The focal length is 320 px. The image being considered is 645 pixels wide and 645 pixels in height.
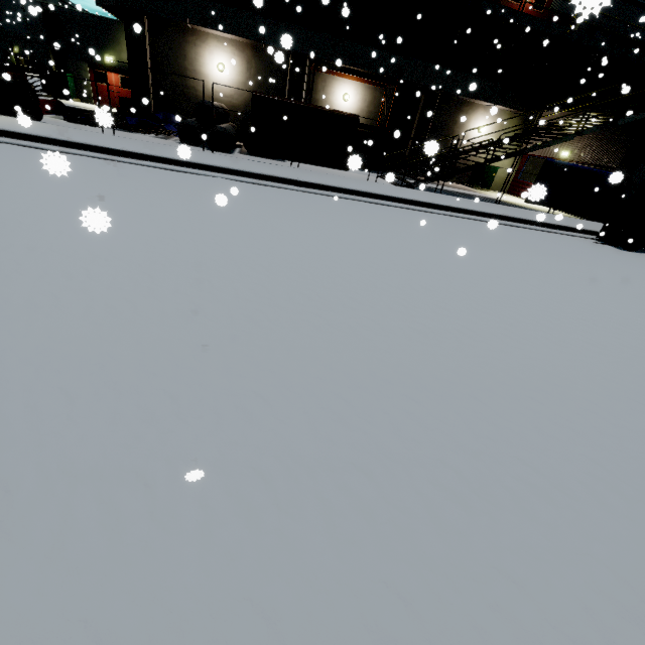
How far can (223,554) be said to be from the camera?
1551 mm

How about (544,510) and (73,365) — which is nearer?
(544,510)

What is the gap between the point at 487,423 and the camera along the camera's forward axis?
267 centimetres

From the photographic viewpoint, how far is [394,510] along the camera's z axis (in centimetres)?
189

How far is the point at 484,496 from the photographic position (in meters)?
2.09

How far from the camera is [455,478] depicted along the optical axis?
7.11 ft

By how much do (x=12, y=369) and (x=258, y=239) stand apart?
12.5ft

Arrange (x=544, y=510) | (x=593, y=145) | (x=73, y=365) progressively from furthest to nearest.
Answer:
1. (x=593, y=145)
2. (x=73, y=365)
3. (x=544, y=510)

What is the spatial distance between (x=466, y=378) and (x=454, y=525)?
1.56 m

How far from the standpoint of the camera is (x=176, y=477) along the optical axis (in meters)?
1.83

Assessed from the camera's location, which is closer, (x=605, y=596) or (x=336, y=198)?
(x=605, y=596)

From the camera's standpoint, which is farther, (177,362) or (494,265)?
(494,265)

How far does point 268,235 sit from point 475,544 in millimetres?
5206

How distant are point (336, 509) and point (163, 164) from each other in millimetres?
10319

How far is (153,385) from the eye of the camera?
7.71 feet

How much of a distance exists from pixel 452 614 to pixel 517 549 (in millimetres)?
591

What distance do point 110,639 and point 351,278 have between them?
4161mm

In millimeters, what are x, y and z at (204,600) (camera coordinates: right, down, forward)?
(-515, 1206, 1401)

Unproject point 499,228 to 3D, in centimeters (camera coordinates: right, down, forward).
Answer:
(598, -319, 1091)

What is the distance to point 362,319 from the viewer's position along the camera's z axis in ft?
12.4

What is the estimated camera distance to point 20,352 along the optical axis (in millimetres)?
2396

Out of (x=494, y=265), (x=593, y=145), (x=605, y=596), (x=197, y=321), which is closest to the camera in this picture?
(x=605, y=596)

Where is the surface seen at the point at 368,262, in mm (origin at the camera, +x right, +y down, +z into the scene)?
(785, -1026, 5520)
